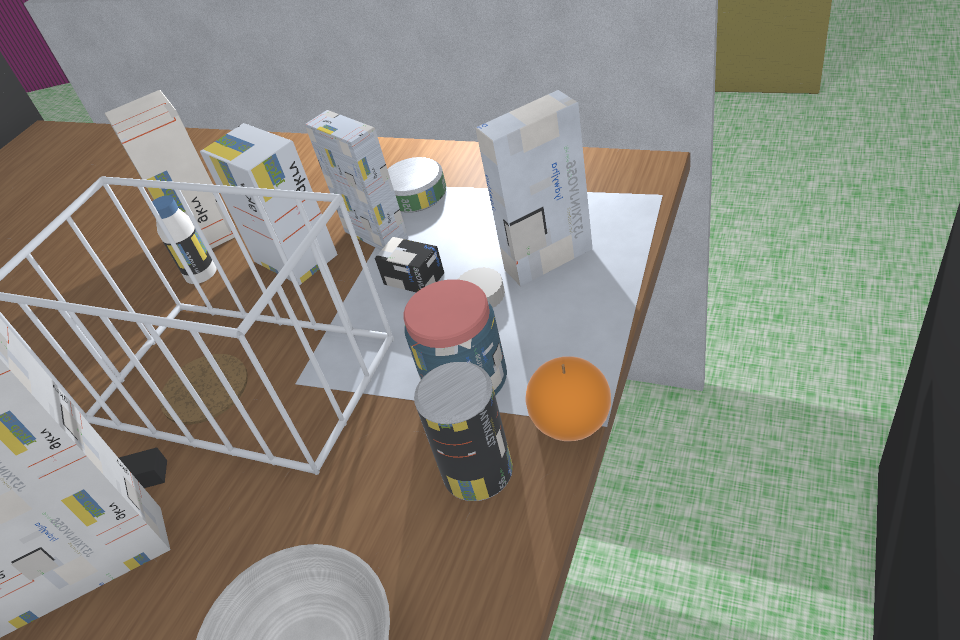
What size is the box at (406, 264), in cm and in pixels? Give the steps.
Real size ≈ 8.2 cm
Opposite edges: (375, 258), (443, 272)
Size in the image = √((443 − 375)² + (272 − 258)²) = 69 px
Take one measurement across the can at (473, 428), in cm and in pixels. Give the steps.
Real size ≈ 6.3 cm
Opposite edges: (429, 443), (500, 420)
Size in the image = √((500 − 429)² + (443 − 420)²) = 75 px
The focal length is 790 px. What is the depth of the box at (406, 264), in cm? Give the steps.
Depth = focal length × real size ÷ size in the image = 790 × 8.2 ÷ 69 = 93.9 cm
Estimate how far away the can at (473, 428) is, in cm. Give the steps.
Depth = focal length × real size ÷ size in the image = 790 × 6.3 ÷ 75 = 66.4 cm
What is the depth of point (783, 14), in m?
2.067
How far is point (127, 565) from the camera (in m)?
0.716
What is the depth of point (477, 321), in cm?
72.2
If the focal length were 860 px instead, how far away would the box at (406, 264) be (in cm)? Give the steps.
Depth = focal length × real size ÷ size in the image = 860 × 8.2 ÷ 69 = 102.2 cm
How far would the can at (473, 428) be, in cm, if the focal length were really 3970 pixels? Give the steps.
Depth = focal length × real size ÷ size in the image = 3970 × 6.3 ÷ 75 = 333.5 cm
